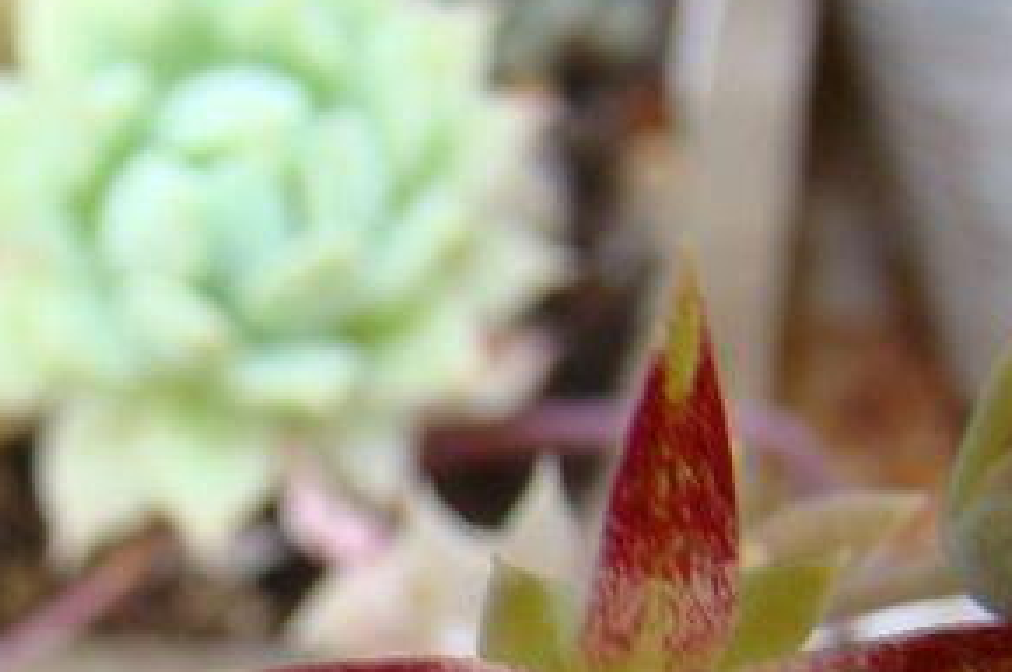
Operator: I'd like to know the width of the pale green succulent rosette located at <232, 225>.
Robot: About 4.8cm.
Operator: Work out how far the pale green succulent rosette located at <232, 225> is from the camera's viewpoint.
Robot: About 20.4cm.
